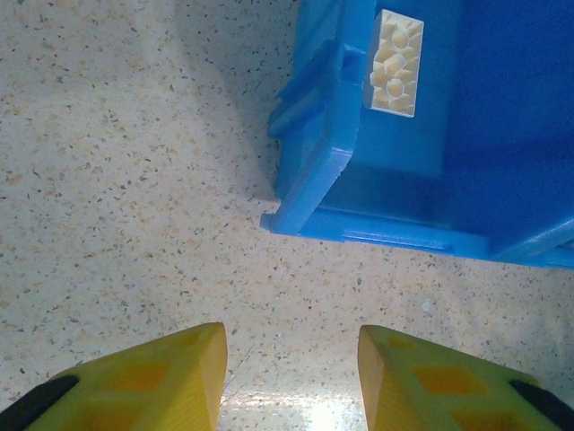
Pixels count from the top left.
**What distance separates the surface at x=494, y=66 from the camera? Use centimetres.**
23.9

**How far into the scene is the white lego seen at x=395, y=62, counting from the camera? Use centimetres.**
22.8

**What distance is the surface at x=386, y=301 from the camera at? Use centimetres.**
26.2

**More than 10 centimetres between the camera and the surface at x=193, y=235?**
Yep.

